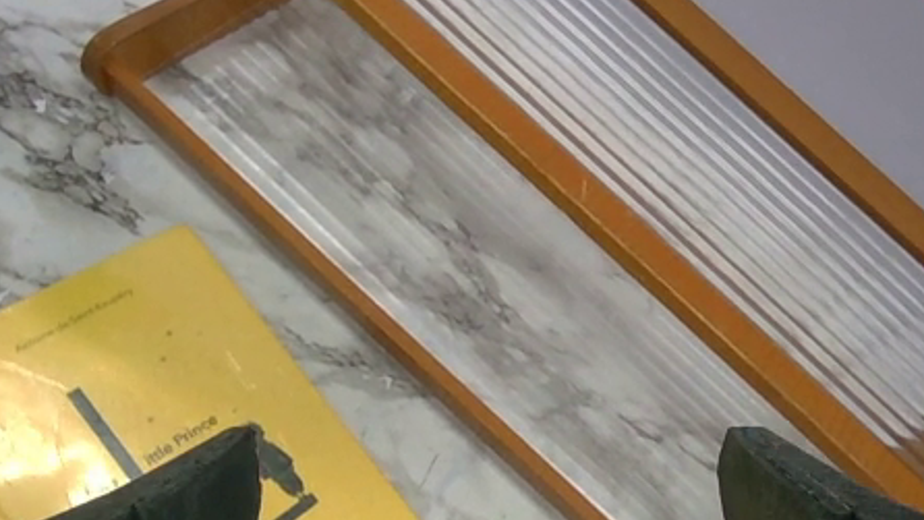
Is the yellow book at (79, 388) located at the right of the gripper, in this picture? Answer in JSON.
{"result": false}
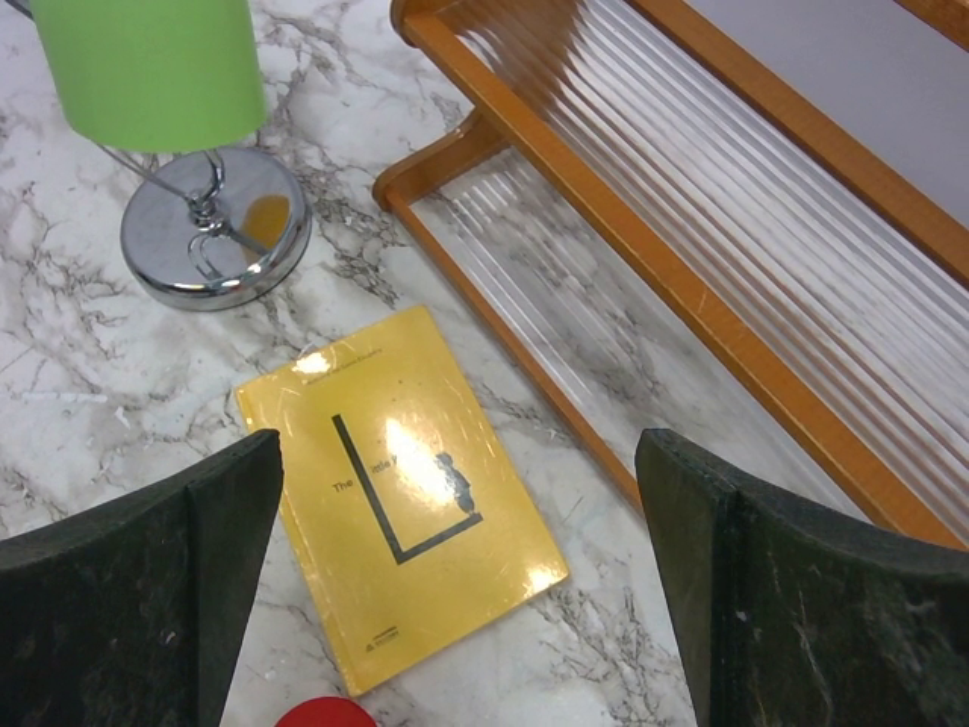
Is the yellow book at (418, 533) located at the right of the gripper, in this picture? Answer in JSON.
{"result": false}
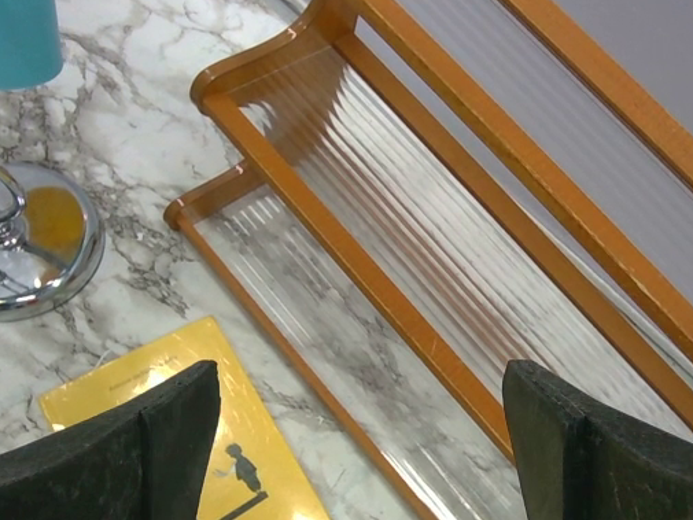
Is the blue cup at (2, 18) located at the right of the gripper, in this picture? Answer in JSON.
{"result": false}
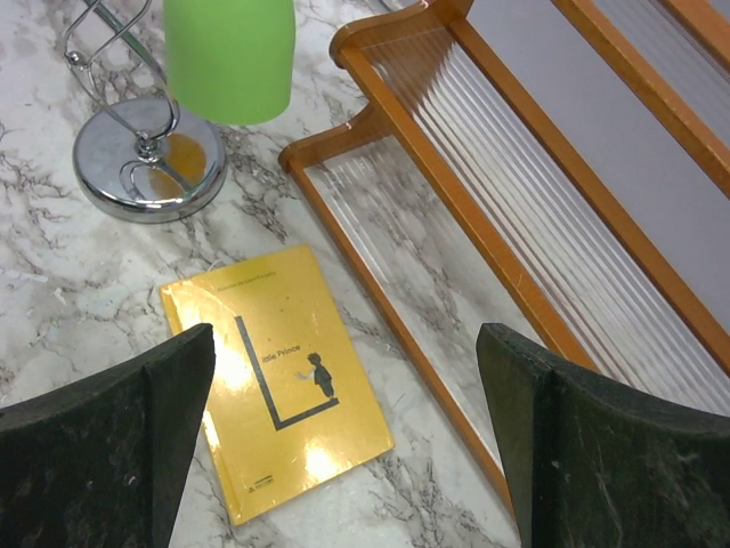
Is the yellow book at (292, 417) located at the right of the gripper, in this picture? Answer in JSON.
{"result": false}
